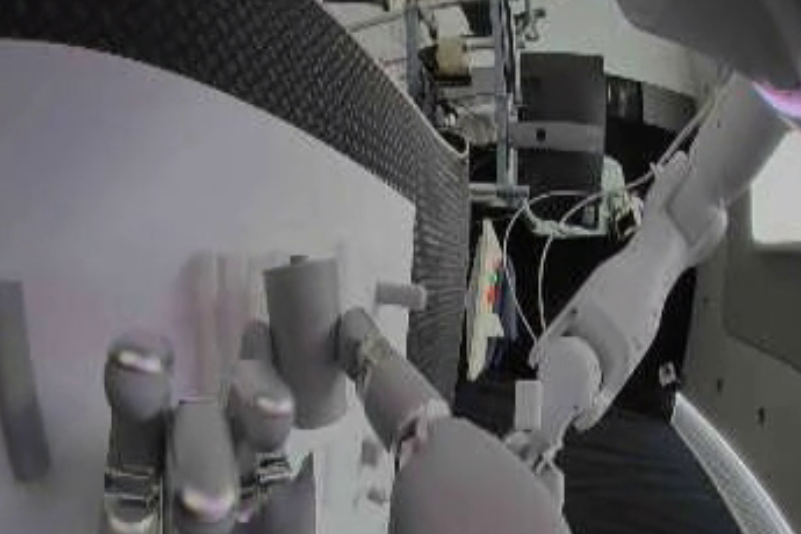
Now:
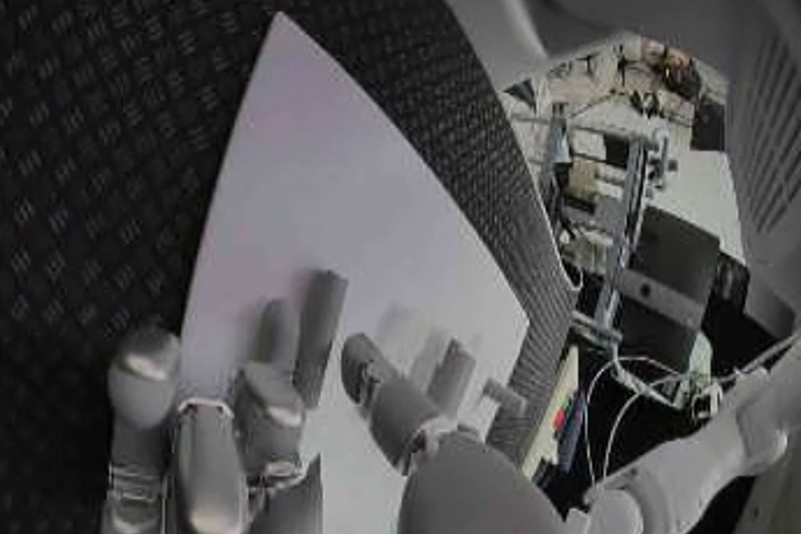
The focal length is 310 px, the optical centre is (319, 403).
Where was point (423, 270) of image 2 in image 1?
[227, 202]
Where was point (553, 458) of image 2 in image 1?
[500, 332]
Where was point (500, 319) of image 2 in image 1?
[372, 216]
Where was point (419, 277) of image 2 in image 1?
[223, 213]
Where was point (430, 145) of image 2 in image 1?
[186, 58]
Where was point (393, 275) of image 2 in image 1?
[180, 228]
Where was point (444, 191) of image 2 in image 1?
[227, 100]
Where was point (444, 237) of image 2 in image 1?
[247, 152]
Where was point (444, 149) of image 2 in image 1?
[211, 54]
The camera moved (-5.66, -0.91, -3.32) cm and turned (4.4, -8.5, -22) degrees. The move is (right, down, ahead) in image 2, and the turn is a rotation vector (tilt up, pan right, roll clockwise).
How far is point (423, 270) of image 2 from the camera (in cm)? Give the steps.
Match in image 1: (227, 202)
Lens distortion: too large to triangulate
Depth ≈ 17.4 cm
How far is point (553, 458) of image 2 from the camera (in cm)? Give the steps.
Match in image 1: (500, 332)
Lens distortion: too large to triangulate
Depth ≈ 137.5 cm
